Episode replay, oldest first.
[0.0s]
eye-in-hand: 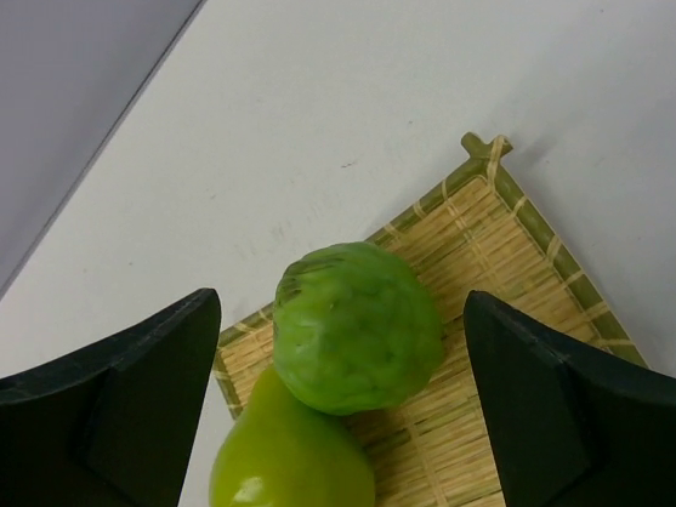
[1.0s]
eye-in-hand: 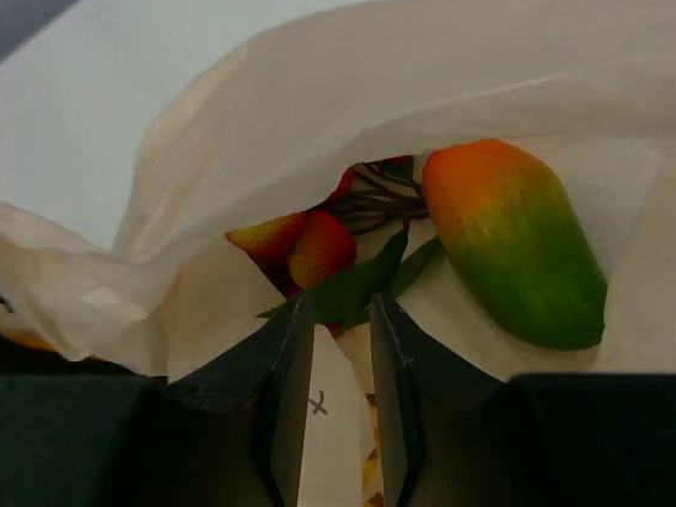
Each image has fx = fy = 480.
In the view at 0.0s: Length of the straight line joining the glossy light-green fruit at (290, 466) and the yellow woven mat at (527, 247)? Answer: 13.4 cm
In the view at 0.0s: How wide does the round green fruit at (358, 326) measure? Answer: 7.0 cm
